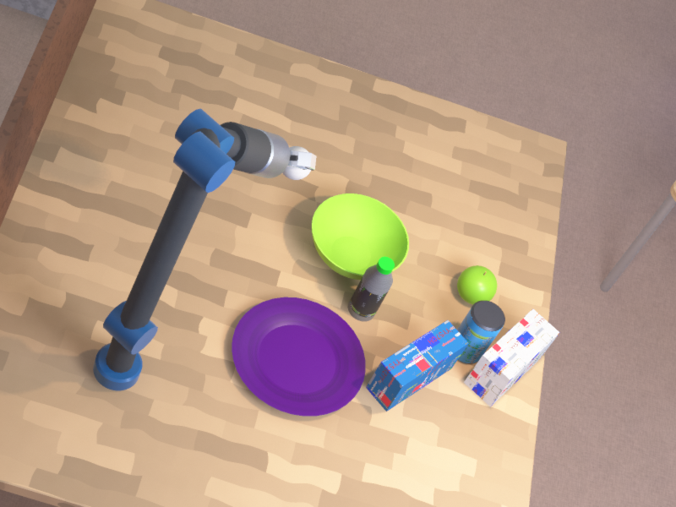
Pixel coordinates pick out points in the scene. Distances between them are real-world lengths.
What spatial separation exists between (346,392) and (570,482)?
1266 mm

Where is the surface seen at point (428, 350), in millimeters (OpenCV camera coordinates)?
(160, 171, 2567)

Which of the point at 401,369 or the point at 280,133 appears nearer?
the point at 401,369

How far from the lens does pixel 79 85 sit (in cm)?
280.9

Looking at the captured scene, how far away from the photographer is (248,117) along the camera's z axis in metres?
2.89

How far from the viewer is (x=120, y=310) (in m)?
2.34

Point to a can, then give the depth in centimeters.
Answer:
(480, 329), 260.0 centimeters

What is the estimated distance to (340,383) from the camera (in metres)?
2.57

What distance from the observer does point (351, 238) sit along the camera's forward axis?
9.111 feet

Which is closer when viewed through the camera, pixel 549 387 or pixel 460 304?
pixel 460 304

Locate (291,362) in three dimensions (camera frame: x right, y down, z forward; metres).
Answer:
(-0.082, 0.194, 2.575)

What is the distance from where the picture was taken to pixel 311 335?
8.597 ft

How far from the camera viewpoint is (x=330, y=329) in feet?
8.64

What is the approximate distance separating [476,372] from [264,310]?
0.40m

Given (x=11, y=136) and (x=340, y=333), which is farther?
(x=340, y=333)

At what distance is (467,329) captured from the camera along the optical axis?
2.62 metres

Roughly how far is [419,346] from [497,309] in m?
0.17

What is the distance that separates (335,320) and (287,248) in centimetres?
17.8
